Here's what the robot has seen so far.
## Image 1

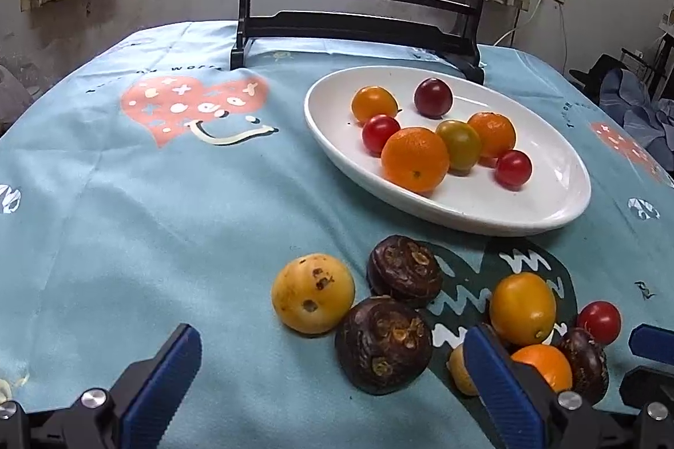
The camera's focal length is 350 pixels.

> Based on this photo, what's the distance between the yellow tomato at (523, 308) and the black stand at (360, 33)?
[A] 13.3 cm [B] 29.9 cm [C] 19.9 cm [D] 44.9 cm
D
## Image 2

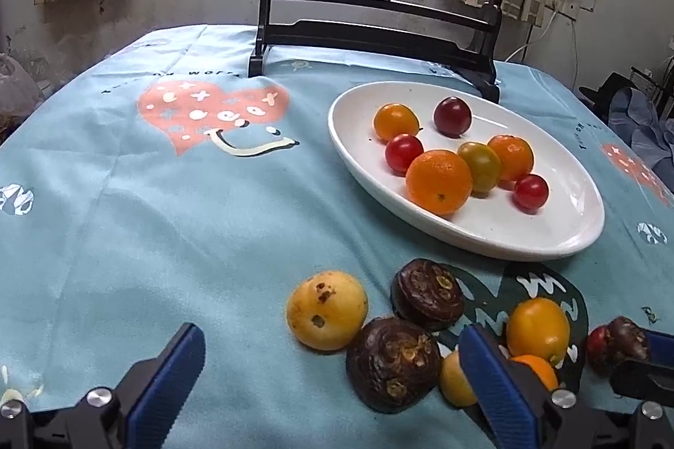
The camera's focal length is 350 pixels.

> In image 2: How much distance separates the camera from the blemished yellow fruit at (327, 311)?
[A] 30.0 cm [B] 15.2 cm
B
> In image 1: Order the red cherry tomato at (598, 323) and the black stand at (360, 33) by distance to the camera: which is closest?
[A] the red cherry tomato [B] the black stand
A
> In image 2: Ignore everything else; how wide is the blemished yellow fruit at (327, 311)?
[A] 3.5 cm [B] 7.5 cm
A
